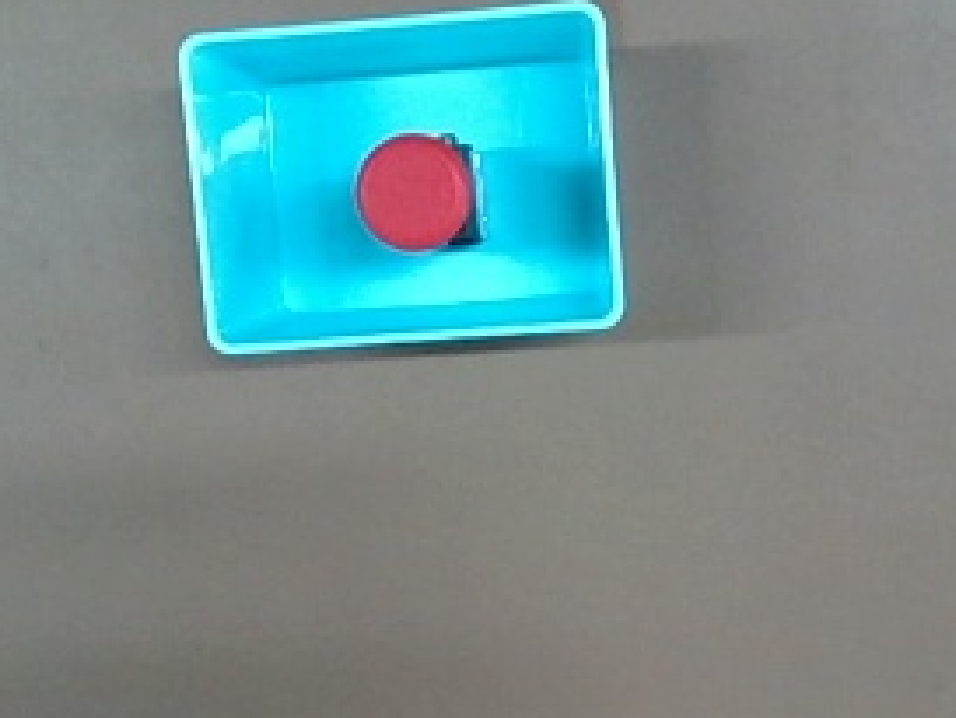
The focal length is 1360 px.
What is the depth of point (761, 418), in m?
0.528
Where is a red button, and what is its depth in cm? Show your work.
Location: (414, 187)
Edge pixels: (358, 192), (474, 192)
Size in pixels = 474 − 358 = 116 px
Real size ≈ 3.8 cm
Distance = focal length × real size ÷ size in pixels = 1360 × 3.8 ÷ 116 = 44.6 cm
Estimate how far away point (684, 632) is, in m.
0.542
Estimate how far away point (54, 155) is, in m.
0.532
